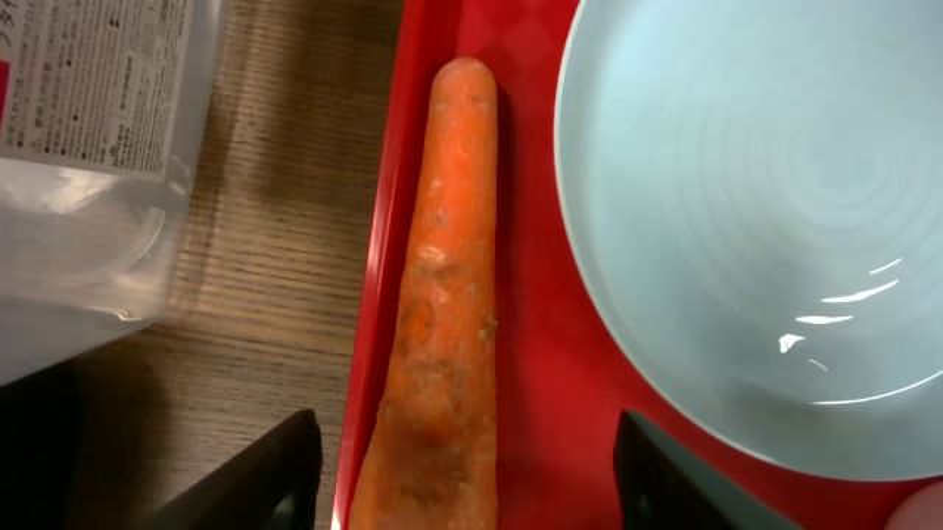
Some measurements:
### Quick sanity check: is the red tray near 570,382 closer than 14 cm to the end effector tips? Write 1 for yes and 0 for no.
1

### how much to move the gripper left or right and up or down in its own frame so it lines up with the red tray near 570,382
3.1 cm right / 2.5 cm down

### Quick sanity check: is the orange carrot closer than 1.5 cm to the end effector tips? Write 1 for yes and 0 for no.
0

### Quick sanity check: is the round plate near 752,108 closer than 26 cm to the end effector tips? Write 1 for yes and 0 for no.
1

